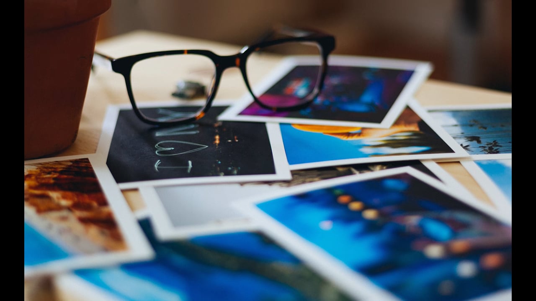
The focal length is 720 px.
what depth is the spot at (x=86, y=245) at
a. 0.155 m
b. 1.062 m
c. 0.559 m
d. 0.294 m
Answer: d. 0.294 m
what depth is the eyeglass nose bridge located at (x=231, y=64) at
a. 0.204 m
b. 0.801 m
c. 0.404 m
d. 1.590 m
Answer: c. 0.404 m
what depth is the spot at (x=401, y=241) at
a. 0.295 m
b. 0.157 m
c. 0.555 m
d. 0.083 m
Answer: a. 0.295 m
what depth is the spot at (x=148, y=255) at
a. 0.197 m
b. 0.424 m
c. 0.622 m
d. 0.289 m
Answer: d. 0.289 m
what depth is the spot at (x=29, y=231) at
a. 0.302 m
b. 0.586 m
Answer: a. 0.302 m
